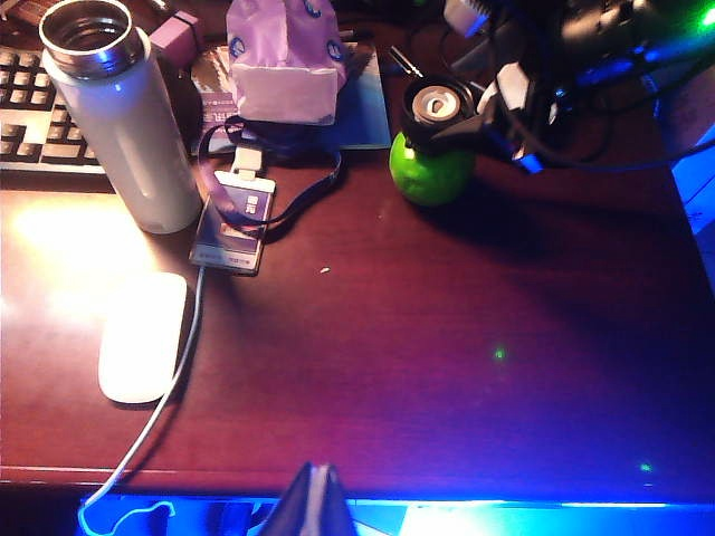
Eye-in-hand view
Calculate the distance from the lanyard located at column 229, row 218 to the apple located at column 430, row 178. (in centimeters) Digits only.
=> 19.2
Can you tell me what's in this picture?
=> A dark reddish desk holds an open bottle, a computer mouse, part of a keyboard, a badge with a strap, a purple and white pouch, and a round green object beside some black equipment.
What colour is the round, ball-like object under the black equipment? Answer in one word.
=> Green
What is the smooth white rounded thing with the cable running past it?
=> It's a computer mouse.
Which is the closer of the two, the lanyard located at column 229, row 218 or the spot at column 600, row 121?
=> lanyard located at column 229, row 218
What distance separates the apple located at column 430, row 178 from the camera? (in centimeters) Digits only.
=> 46.4
